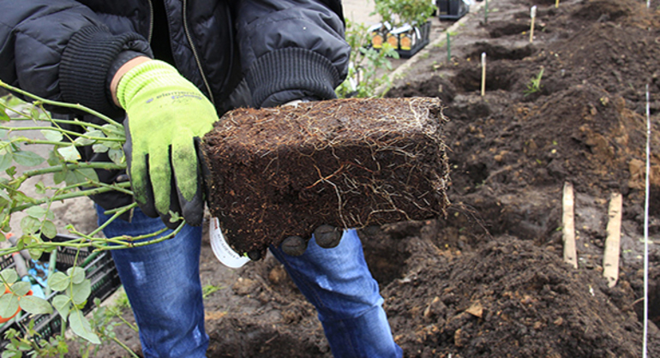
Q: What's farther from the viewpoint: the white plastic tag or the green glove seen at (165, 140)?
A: The white plastic tag.
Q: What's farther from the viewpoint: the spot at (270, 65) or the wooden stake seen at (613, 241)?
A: The wooden stake seen at (613, 241).
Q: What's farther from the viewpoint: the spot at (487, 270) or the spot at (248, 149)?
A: The spot at (487, 270).
